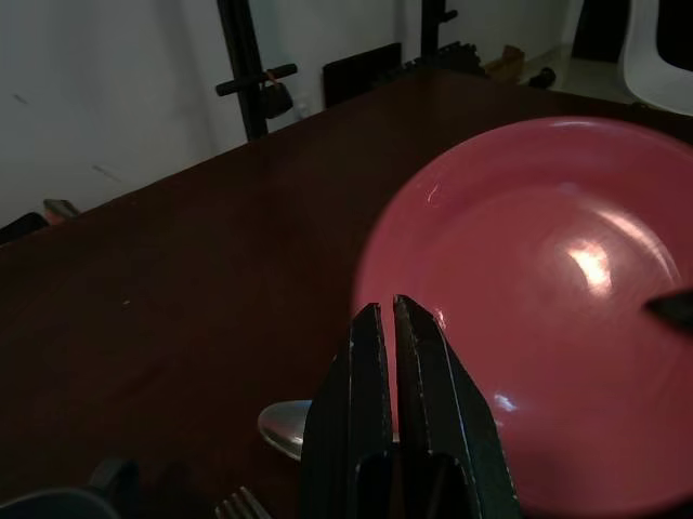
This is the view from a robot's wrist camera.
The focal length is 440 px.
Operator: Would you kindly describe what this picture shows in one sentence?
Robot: A dark gripper reaches over a brown table holding a large pink plate, a metal spoon, a fork and part of a dark cup-like object, with a pale wall behind.
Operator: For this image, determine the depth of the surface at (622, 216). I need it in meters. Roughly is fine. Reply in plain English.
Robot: Roughly 0.20 m.
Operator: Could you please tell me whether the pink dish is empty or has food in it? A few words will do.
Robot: Empty of food
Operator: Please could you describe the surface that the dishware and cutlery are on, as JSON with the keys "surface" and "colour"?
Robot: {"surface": "table", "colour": "dark brown"}
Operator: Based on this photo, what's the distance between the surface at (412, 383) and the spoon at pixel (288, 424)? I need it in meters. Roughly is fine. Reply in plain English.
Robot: Close to 0.20 m.
